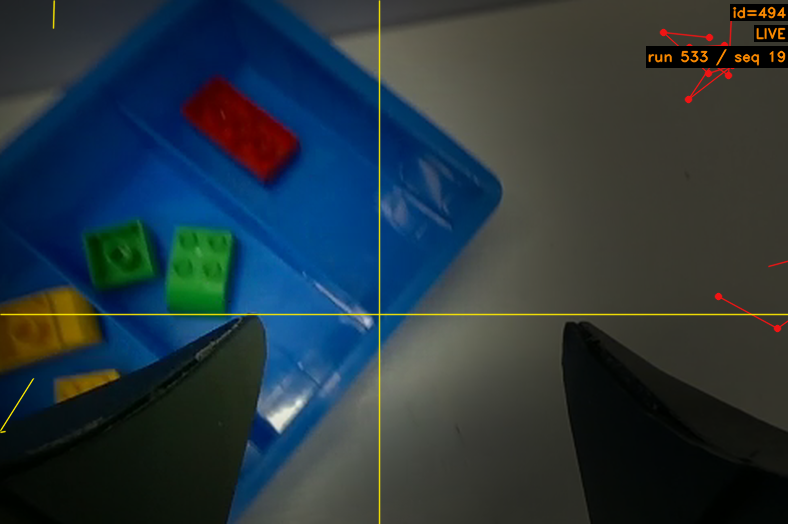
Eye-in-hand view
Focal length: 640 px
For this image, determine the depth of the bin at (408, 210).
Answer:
0.39 meters
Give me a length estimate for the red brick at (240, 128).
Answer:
0.07 meters
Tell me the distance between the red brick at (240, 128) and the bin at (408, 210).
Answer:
0.11 meters
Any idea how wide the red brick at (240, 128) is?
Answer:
0.03 meters
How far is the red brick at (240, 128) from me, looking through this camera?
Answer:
0.37 meters
